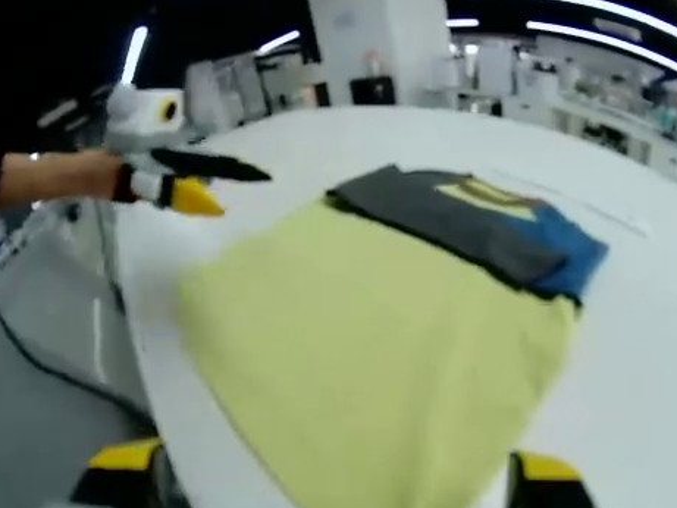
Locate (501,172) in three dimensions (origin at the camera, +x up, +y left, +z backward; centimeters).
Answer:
(15.4, -28.3, -47.7)

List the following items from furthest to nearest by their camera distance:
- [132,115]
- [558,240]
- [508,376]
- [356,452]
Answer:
[558,240] → [132,115] → [508,376] → [356,452]

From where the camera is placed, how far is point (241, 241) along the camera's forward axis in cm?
39.1

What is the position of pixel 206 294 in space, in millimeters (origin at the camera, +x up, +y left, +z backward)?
(-39, 140, -305)

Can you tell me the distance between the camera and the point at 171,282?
1.119 feet

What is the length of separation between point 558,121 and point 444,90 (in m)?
1.02

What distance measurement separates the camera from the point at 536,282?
22.8 cm

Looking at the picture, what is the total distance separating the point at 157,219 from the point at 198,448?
544mm

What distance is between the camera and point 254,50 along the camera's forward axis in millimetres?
5242

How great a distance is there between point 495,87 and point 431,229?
2.43 meters

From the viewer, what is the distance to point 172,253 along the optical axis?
0.41m

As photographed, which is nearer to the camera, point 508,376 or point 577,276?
point 508,376

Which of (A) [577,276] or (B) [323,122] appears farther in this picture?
(B) [323,122]

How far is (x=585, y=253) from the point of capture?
0.26m

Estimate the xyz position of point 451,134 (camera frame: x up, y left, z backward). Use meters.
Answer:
(0.330, -0.297, -0.744)

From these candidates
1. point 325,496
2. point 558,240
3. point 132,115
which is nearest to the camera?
point 325,496

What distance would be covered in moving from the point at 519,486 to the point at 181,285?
0.36 metres

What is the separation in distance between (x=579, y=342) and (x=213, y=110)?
21.532 ft

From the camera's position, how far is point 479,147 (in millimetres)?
621

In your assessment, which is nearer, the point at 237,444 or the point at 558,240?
the point at 237,444

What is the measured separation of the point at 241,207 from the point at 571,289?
476 millimetres

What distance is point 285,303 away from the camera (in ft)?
0.88

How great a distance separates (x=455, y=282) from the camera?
0.26 m
